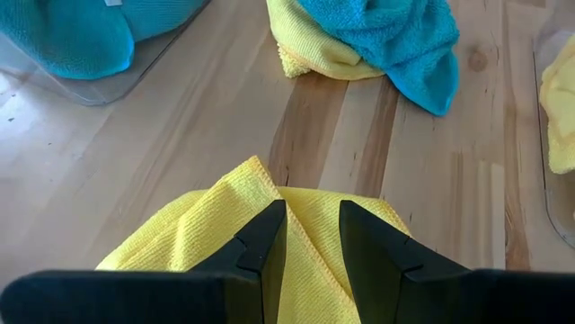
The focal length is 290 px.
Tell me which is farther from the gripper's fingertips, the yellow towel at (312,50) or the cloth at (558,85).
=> The cloth.
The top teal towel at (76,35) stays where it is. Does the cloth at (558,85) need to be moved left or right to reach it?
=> Left.
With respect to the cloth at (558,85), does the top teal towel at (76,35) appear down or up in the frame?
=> Up.
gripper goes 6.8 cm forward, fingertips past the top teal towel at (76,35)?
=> No.
